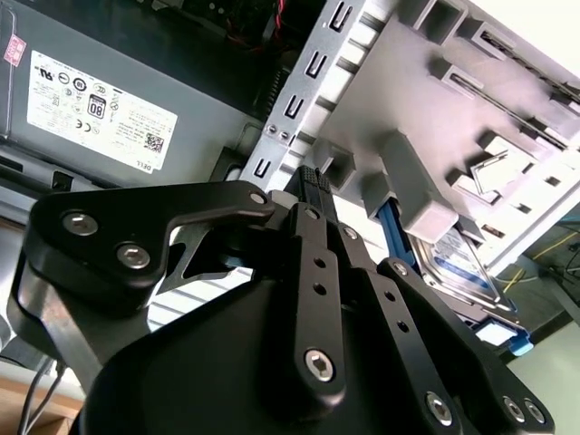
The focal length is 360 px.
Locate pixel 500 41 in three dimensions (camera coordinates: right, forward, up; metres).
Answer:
(0.168, 0.282, 0.139)

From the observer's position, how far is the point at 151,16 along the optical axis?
25.4 cm

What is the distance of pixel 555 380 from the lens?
1581 millimetres

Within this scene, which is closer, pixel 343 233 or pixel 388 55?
pixel 343 233

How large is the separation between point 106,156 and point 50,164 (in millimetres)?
34

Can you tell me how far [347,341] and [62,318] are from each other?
0.199ft

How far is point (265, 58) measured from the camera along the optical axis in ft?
1.00

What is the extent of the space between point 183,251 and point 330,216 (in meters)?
0.06

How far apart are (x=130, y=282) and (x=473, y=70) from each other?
34.8cm

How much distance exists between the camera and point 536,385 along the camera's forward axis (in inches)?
64.89

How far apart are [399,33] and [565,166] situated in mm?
232

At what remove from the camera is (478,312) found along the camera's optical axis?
275 millimetres

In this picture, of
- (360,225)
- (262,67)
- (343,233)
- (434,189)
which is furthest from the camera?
(360,225)

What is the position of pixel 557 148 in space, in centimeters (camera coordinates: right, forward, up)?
(25.1, 33.0, 6.3)

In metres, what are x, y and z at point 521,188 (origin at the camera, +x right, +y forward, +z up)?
(0.252, 0.385, 0.029)

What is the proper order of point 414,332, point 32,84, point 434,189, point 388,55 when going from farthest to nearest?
1. point 388,55
2. point 434,189
3. point 32,84
4. point 414,332

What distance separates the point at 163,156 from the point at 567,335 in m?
2.02

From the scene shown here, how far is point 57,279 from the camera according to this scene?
0.227ft

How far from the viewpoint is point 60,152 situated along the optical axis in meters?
0.21

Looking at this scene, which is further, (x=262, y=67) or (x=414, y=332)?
(x=262, y=67)

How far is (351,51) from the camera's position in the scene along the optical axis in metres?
0.32

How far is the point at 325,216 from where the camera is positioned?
135 millimetres

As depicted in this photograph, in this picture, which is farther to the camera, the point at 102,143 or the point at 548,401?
the point at 548,401
